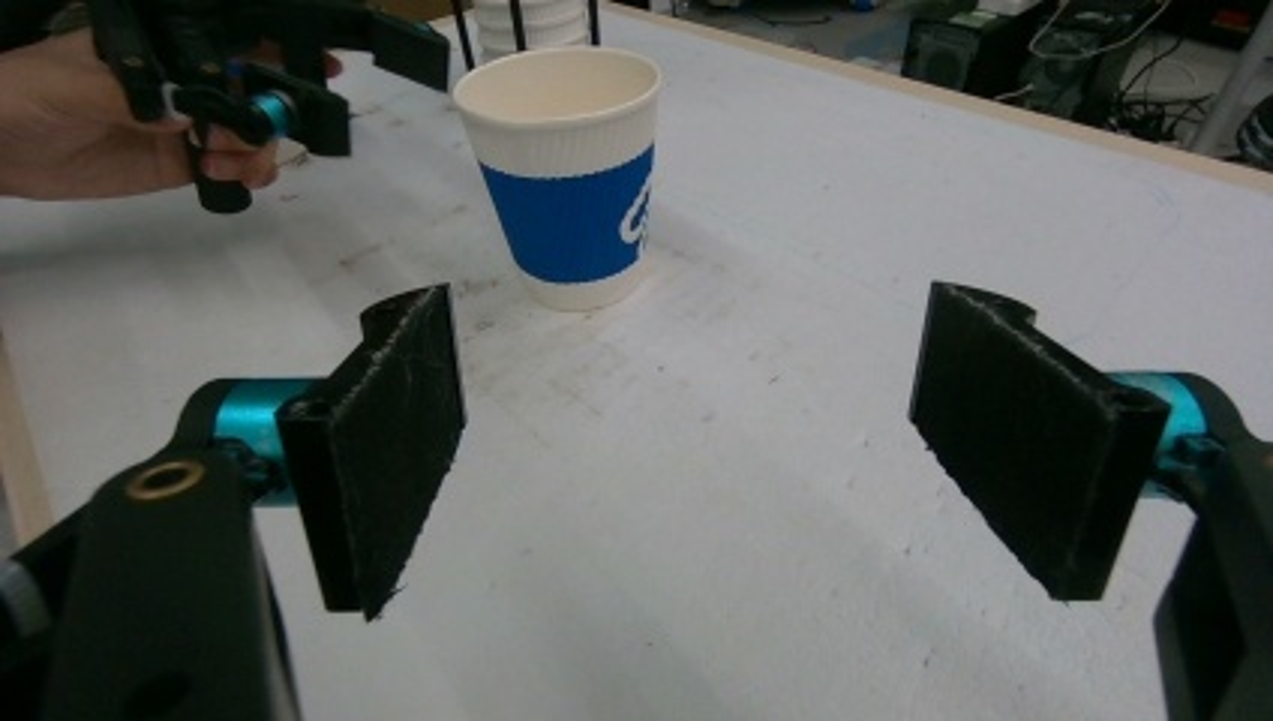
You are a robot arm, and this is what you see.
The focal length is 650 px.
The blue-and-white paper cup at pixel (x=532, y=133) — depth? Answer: Approximately 22.6 centimetres.
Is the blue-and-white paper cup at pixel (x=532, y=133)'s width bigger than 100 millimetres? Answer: no
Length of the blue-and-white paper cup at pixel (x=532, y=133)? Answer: 10.9 centimetres.
